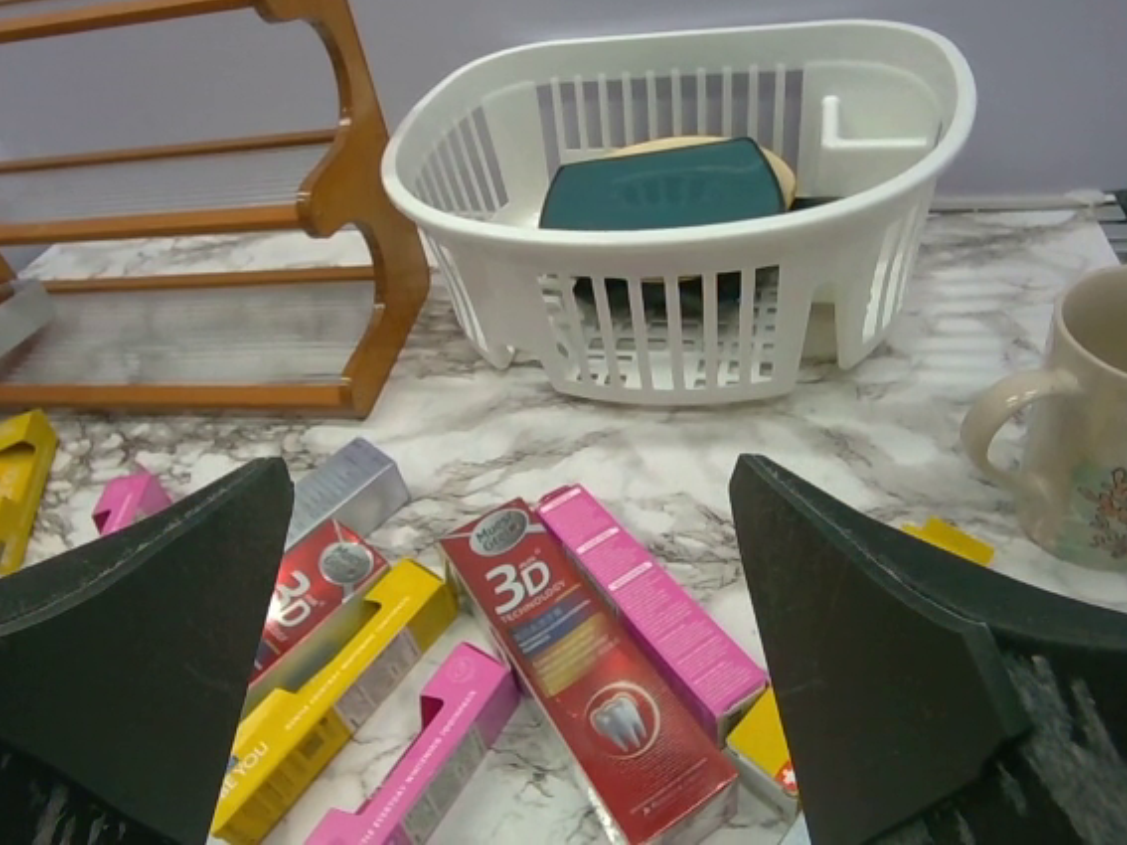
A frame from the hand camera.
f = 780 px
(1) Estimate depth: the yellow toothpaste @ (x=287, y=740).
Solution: 37.7 cm
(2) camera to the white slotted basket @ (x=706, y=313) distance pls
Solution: 47.4 cm
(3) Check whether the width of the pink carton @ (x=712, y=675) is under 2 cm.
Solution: No
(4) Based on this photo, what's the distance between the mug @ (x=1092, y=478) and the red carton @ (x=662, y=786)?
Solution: 24.9 cm
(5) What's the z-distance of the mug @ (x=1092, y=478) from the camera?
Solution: 36.8 cm
